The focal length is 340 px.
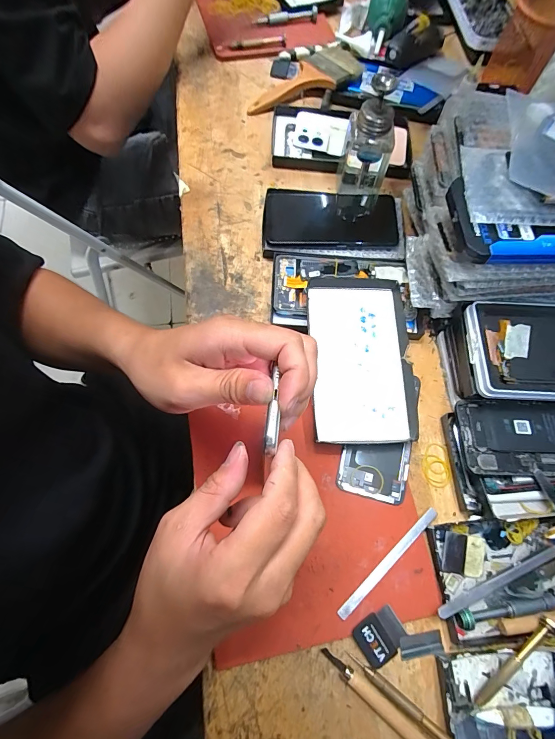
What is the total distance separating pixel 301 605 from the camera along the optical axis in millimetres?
279

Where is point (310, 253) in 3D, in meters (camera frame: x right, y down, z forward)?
(0.042, -0.133, 0.426)

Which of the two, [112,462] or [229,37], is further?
[229,37]

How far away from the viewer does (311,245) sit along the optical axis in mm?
430

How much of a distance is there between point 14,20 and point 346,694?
731 millimetres

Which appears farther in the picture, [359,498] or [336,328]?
[336,328]

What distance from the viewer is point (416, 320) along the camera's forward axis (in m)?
0.405

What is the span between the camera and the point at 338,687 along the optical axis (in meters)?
0.258

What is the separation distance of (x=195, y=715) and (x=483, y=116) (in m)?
1.131

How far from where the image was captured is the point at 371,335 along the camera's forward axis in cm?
38.2

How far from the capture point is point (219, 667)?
0.261 metres

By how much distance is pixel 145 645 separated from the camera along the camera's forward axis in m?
0.178

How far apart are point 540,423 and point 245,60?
0.641m

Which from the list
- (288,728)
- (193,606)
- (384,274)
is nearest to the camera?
(193,606)

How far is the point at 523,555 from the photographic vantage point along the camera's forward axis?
29.9 centimetres

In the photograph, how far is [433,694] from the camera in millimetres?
257

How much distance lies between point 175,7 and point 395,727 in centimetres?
86.7

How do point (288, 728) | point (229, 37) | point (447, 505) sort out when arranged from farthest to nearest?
point (229, 37), point (447, 505), point (288, 728)

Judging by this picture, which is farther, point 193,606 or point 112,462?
point 112,462

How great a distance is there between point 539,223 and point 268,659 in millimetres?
432

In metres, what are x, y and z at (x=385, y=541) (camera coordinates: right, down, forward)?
(0.102, 0.164, 0.303)

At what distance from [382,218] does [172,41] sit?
412mm

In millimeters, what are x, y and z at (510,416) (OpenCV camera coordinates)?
(231, 50, 330)
